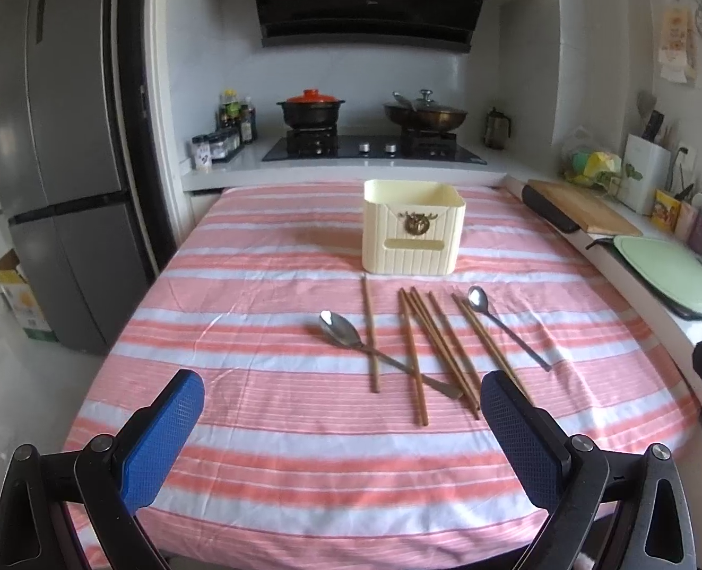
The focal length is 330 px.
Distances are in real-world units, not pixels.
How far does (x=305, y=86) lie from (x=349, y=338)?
1.242 m

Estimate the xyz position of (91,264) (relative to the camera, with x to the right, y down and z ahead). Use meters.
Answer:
(-0.973, -0.071, 0.943)

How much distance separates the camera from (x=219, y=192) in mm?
914

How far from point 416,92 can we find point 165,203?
111.3cm

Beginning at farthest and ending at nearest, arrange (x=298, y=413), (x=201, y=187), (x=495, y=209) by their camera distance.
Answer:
(x=201, y=187)
(x=495, y=209)
(x=298, y=413)

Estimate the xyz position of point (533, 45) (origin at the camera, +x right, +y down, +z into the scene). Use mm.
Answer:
(706, -903, 850)

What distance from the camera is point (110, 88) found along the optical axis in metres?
0.617

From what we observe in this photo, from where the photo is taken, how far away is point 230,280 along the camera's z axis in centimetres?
51.1

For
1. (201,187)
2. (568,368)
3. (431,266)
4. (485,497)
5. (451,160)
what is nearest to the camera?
(485,497)

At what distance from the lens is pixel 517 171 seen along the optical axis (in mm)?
942

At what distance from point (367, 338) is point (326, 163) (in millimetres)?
651

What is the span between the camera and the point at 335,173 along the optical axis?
0.890m

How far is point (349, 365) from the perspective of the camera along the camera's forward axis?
0.375m

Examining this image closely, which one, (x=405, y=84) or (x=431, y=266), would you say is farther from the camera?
(x=405, y=84)

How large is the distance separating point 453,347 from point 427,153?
0.843 meters

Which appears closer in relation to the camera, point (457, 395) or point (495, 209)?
point (457, 395)

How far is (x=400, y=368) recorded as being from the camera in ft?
1.211

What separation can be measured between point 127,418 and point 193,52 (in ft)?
3.664

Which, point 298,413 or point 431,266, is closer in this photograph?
point 298,413

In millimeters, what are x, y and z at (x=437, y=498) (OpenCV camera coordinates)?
(77, 186, 235)

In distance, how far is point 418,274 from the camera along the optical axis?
1.733ft

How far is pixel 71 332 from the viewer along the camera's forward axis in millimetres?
1137

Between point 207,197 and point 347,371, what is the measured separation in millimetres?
792
